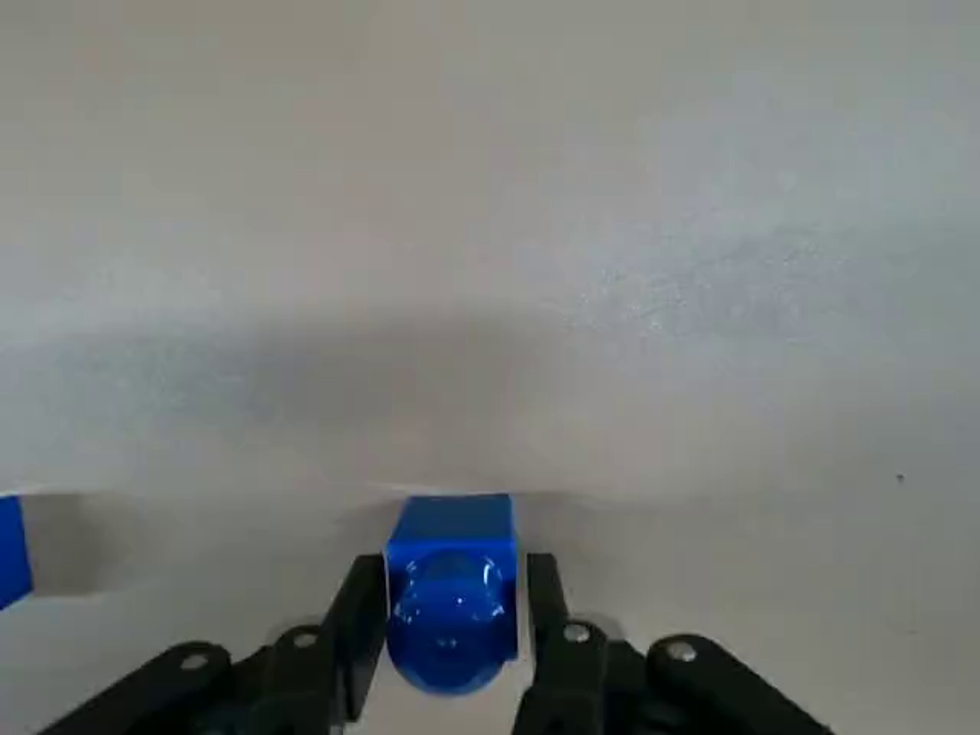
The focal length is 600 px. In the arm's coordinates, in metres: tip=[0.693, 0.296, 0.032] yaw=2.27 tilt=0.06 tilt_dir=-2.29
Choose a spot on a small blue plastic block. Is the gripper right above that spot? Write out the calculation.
Small blue plastic block: at (450, 552)
Where the gripper would land: (459, 577)
Gap right in the image: about -0.001 m
Gap up in the image: about 0.010 m
Image right, in the arm's axes = (cos(yaw), sin(yaw)) = (cos(2.27), sin(2.27)) = (-0.644, 0.765)
Image up, in the arm's axes = (-sin(yaw), cos(yaw)) = (-0.765, -0.644)
Move = gap right * image right + gap up * image up = -0.001 * (-0.644, 0.765) + 0.010 * (-0.765, -0.644) = (-0.007, -0.007) m
Goal = tip + move = (0.693, 0.296) + (-0.007, -0.007) = (0.686, 0.289) m
Distance to move = sqrt((-0.007)^2 + (-0.007)^2) = 0.010 m
Lined up (within 0.02 m)? 0.010 < 0.02, so yes
